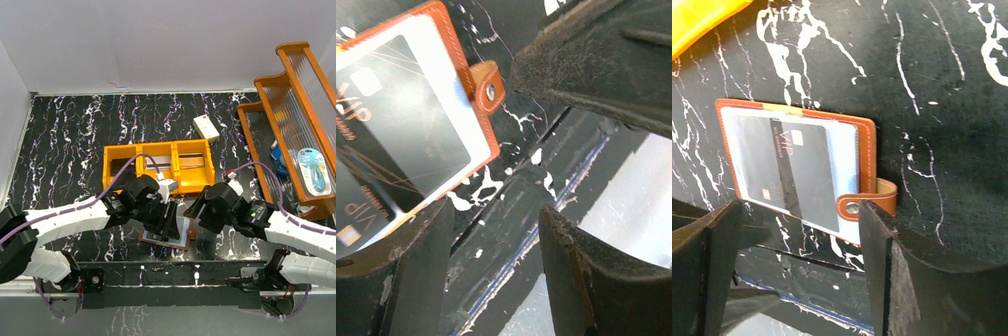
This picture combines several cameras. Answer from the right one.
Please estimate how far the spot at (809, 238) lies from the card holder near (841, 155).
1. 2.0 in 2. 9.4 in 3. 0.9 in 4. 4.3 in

4.

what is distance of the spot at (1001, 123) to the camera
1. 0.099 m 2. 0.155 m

2.

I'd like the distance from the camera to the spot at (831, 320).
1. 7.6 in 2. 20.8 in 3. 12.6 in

3.

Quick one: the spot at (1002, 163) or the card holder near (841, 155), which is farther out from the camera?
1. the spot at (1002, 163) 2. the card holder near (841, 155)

2.

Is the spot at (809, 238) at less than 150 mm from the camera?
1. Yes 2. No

2.

